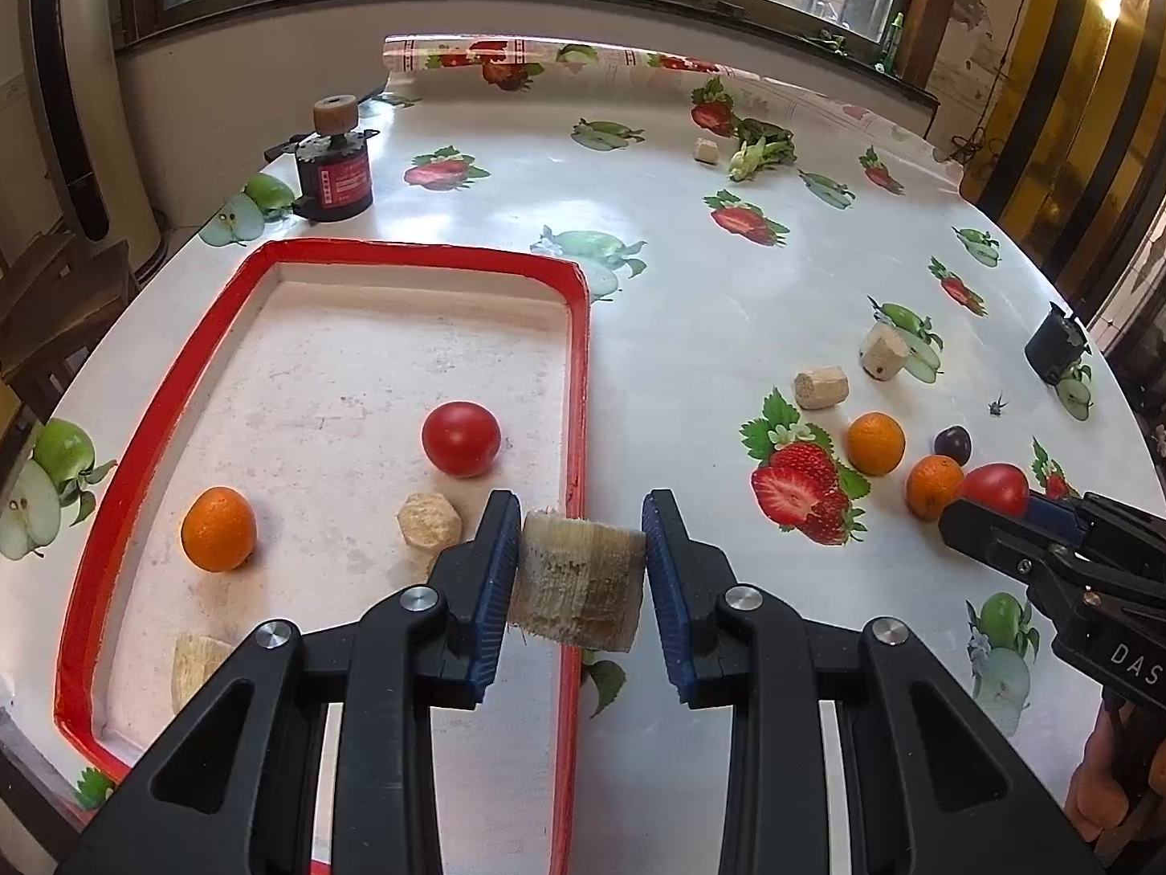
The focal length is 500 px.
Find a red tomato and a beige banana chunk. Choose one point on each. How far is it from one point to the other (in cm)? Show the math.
Red tomato: pixel (460, 437), depth ≈ 19.3 cm
Beige banana chunk: pixel (578, 587), depth ≈ 10.4 cm
Difference across the image ≈ 5.2 cm
Depth difference = 19.3 − 10.4 = 8.9 cm
Distance = √(difference across the image² + depth difference²) = √(5.2² + 8.9²) = 10.3 cm
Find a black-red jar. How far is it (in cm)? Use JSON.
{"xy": [333, 172], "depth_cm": 30.4}
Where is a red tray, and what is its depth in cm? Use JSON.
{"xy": [580, 365], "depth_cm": 22.6}
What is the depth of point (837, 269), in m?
0.376
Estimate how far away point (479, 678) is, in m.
0.069
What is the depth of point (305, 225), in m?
0.326
